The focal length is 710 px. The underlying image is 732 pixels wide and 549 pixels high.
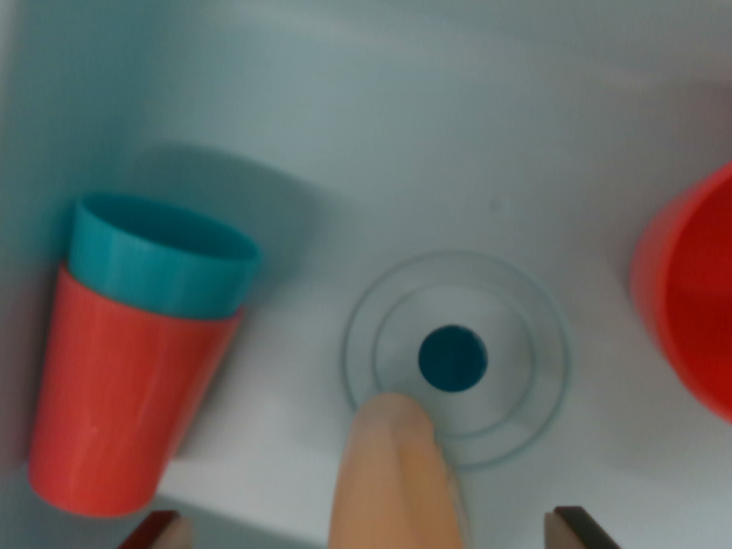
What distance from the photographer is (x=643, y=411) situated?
0.610 ft

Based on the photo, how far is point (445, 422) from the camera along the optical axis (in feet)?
0.625

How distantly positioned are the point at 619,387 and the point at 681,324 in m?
0.023

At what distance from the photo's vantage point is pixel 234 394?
192mm

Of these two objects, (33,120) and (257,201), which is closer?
(33,120)

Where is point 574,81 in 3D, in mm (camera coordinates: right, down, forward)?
(51, -47, 175)

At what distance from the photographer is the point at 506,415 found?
7.44 inches

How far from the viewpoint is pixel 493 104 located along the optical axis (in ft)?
0.584

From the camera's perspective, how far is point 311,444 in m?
0.193

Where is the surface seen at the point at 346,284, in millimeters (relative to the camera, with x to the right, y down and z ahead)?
(-5, 3, 187)

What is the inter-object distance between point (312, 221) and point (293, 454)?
0.209 ft

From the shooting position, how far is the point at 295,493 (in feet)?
0.639

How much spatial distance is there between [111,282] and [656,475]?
0.473ft

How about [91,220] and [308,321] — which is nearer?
[91,220]

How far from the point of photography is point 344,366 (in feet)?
0.622

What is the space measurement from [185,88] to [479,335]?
98 millimetres
